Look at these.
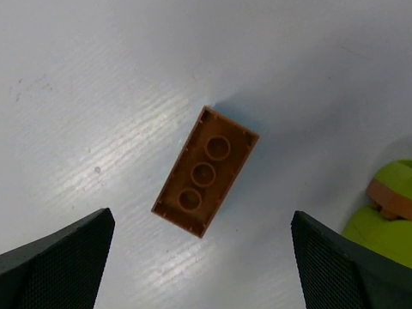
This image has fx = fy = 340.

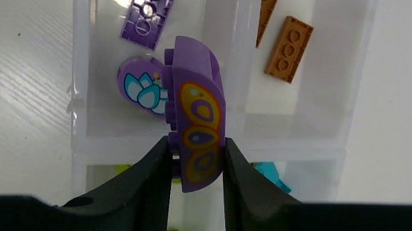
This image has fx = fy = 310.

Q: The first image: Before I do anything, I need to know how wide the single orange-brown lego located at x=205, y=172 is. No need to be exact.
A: ~3 cm
